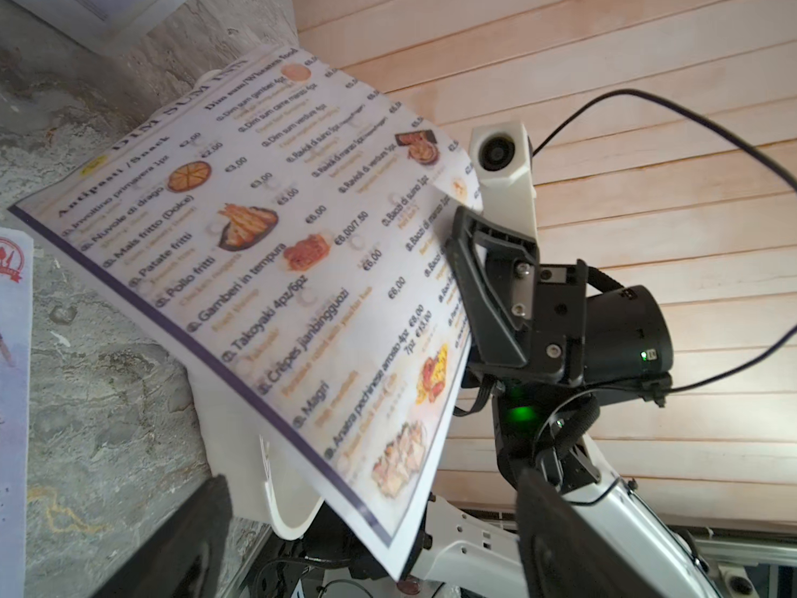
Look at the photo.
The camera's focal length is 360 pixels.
**Question:** What is the two-direction offset between the gripper axis and the top DIM SUM INN menu at pixel (257, 222) in cm?
**Answer:** 3.9 to the left; 5.0 up

**Question:** In the direction the gripper is pointing, how far off is the top DIM SUM INN menu at pixel (257, 222) in cm? Digits only.
**Answer:** 5.6

